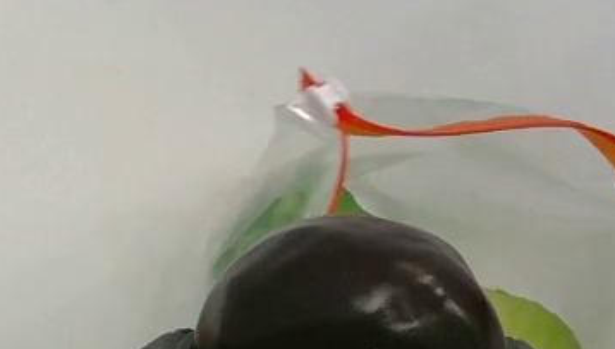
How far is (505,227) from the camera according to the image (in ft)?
1.675

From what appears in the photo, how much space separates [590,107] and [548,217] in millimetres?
179

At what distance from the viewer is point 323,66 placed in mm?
602

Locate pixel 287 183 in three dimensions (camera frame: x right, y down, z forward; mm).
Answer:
(-13, 7, 514)

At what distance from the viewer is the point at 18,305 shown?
1.438 feet

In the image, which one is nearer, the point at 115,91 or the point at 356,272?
the point at 356,272

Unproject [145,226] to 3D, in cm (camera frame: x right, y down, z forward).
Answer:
(-10.3, 3.4, 48.6)

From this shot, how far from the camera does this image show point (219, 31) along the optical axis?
594mm

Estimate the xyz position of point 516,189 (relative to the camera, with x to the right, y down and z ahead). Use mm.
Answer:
(149, 11, 524)

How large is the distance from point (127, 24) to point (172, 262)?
0.196 m

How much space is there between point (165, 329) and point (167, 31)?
9.35 inches

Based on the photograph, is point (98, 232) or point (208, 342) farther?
point (98, 232)

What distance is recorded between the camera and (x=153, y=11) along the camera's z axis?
0.588 metres

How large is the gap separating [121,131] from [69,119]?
33mm

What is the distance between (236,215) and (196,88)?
0.107 m

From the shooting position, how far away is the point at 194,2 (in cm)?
60.4

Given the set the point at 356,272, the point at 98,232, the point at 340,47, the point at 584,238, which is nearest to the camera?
the point at 356,272

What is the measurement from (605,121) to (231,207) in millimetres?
352

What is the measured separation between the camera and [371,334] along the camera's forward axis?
115 millimetres

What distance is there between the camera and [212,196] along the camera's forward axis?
511mm

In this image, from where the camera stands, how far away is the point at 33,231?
467 mm

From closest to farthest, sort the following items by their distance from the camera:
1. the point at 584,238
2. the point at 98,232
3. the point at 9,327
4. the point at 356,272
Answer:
the point at 356,272 → the point at 9,327 → the point at 98,232 → the point at 584,238
